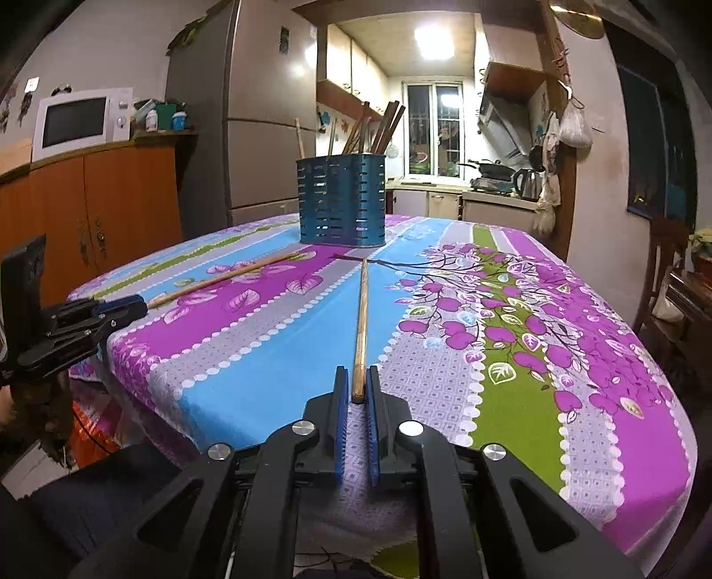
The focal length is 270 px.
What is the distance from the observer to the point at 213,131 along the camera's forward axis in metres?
0.793

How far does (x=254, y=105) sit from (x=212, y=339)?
105.7 cm

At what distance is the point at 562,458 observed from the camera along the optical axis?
0.077m

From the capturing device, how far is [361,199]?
1.226 ft

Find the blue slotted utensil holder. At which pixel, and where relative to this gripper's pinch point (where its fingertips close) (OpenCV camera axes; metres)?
(341, 207), offset (-0.020, -0.177, 0.258)

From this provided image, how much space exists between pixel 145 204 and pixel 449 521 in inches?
44.92

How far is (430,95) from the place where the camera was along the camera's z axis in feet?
8.771

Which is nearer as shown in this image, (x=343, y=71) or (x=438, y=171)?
(x=343, y=71)

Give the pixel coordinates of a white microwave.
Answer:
[76, 123]

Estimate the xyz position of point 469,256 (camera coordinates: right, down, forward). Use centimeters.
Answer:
(15.0, -6.1, 33.5)

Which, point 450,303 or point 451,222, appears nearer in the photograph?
point 450,303

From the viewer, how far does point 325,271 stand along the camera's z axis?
30.0 centimetres

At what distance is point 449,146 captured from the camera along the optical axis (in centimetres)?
294.1

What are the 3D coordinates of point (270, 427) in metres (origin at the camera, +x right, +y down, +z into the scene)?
(-0.037, 0.054, 0.107)

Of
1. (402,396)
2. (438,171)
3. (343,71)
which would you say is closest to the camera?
(402,396)

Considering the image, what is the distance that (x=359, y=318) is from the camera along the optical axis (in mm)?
191

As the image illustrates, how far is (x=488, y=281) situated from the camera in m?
0.263

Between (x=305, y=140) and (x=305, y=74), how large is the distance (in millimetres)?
375

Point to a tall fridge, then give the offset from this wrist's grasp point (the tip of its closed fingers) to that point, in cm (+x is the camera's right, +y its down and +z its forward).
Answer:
(263, 112), offset (-36.7, -80.2, 72.9)

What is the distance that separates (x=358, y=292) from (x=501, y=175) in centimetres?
212.0
